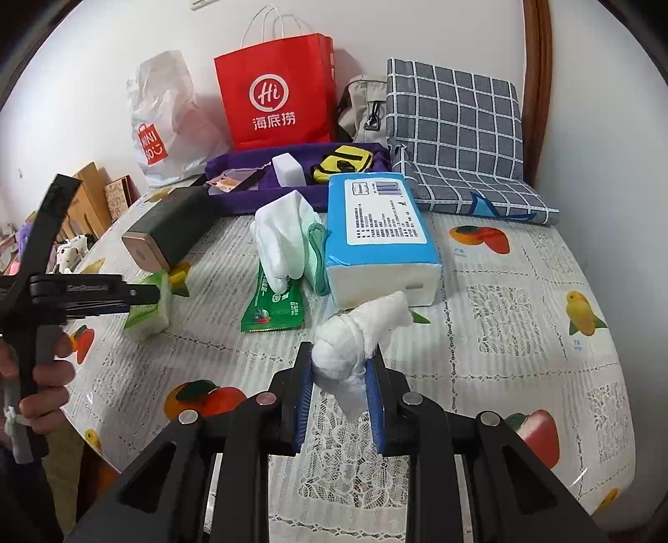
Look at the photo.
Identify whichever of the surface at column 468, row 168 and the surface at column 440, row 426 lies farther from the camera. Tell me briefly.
The surface at column 468, row 168.
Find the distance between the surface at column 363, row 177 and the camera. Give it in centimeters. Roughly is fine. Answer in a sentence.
I'd estimate 27cm.
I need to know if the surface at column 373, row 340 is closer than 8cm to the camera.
no
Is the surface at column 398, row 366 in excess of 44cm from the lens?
no
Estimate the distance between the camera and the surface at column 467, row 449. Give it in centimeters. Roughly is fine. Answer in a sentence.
I'd say 6cm.
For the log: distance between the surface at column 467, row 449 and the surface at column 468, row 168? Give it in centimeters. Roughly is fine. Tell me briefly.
Just about 45cm.
